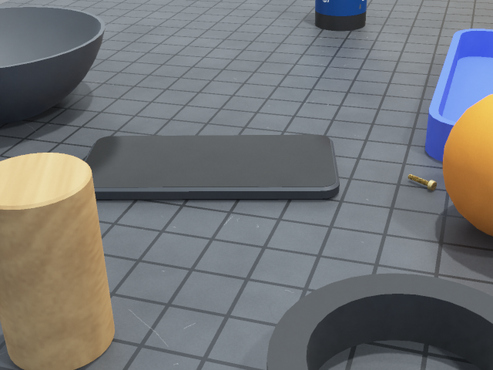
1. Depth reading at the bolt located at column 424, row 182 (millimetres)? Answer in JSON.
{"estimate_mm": 402}
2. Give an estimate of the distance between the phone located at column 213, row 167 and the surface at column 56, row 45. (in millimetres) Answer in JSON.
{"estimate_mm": 236}
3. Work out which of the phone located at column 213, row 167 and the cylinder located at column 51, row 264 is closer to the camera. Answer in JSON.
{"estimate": "cylinder"}
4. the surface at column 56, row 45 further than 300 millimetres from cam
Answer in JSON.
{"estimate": true}
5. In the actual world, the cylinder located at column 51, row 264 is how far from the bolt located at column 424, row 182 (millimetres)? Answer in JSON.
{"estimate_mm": 231}
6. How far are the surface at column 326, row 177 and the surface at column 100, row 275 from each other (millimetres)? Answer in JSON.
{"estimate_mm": 168}
